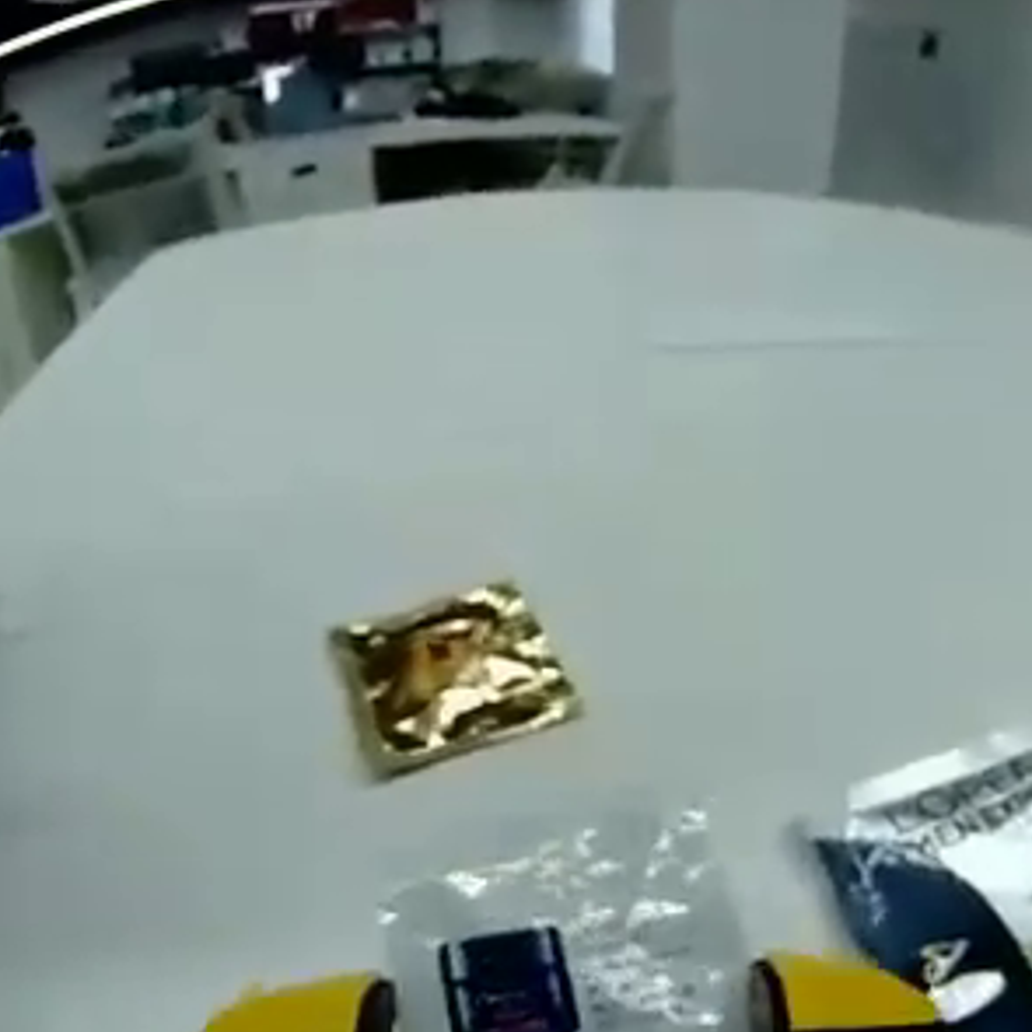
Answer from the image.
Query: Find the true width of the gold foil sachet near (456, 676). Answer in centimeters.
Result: 6.3
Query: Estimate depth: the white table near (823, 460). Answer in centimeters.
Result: 32.2
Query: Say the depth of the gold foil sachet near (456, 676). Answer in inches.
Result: 8.8
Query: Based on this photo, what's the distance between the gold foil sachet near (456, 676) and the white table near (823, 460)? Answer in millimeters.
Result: 205
